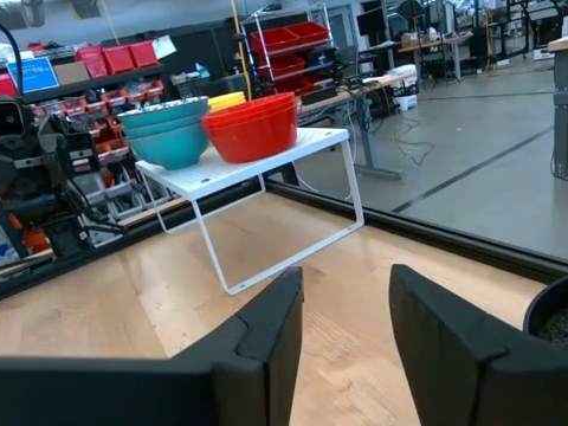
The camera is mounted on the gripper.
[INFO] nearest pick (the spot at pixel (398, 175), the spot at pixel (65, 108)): The spot at pixel (65, 108).
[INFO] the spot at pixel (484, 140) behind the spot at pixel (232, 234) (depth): 2.83m.
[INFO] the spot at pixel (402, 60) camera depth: 4.73m.
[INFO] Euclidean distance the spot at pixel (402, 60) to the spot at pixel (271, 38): 2.05m.
